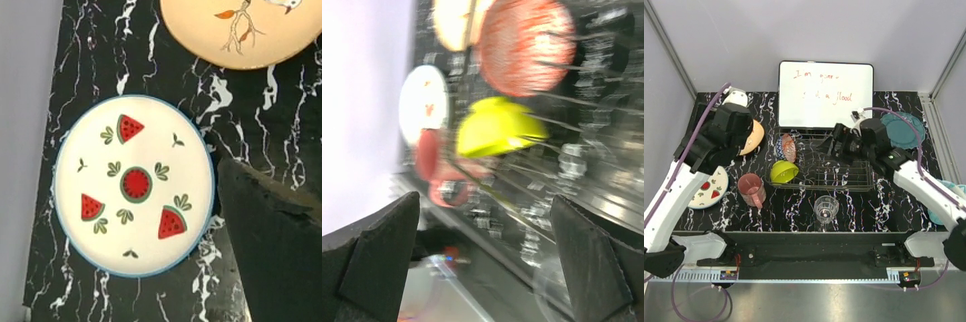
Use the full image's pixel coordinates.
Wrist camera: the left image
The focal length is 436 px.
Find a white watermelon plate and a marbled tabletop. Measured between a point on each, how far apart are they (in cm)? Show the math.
White watermelon plate: at (131, 185), depth ~ 50.8 cm
Marbled tabletop: at (120, 35), depth ~ 56.0 cm
Difference in the image plane ~ 18.4 cm
Depth difference = 56.0 - 50.8 = 5.2 cm
Straight-line distance = sqrt(difference in the image plane**2 + depth difference**2) = sqrt(18.4**2 + 5.2**2) = 19.1 cm
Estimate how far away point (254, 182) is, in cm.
11.7
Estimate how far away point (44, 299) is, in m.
0.55
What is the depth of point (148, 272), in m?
0.47
